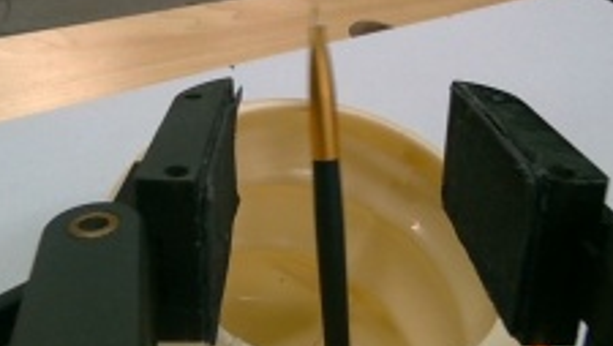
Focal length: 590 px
What's the camera's distance to the spot at (x=510, y=252) (centimetres)?
8.6 cm

Where along the depth axis is the spot at (x=292, y=140), counting from the camera (centimetres)?
16.4 cm

Which is farther from the spot the photo was taken from, the spot at (x=118, y=162) or the spot at (x=123, y=91)?
The spot at (x=123, y=91)

Could you estimate how far the spot at (x=404, y=64) is from the camera (centimetres)?
38.8 cm

please estimate depth for the spot at (x=426, y=238)
Use centimetres.
17.3 cm

